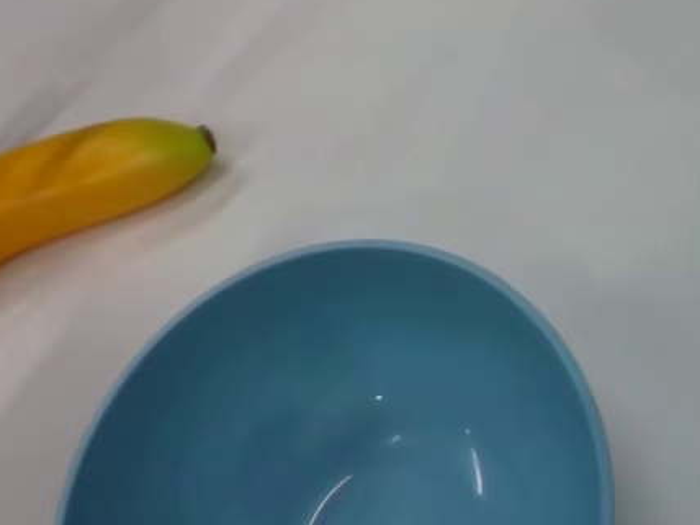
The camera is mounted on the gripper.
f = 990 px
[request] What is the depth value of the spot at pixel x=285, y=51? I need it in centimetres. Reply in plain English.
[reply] I'd say 39.7 cm.
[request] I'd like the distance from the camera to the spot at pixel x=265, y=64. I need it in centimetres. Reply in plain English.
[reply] The camera is 39.8 cm from the spot at pixel x=265, y=64.
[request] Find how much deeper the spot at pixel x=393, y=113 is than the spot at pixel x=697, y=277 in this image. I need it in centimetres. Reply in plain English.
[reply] My estimate is 7.5 cm.
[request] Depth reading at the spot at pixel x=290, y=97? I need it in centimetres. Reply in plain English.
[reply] It's 38.4 cm away.
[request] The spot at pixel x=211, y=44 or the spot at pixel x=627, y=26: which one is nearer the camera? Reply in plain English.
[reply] The spot at pixel x=627, y=26.
